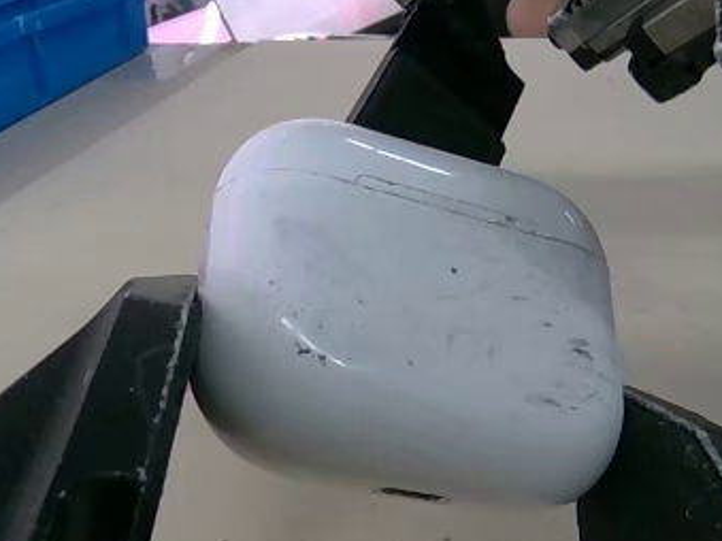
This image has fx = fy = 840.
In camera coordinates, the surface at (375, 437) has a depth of 8.3 cm.
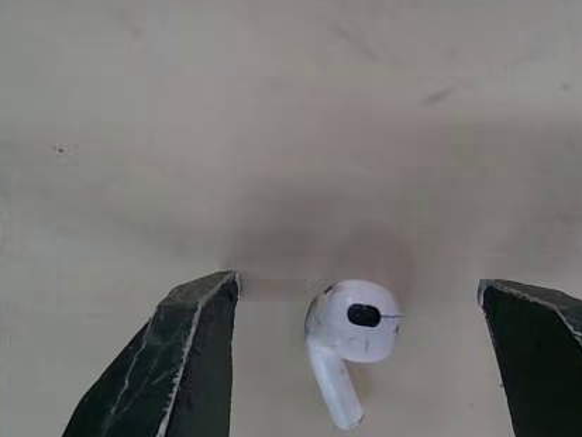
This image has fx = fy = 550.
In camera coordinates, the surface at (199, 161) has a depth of 10.1 cm.
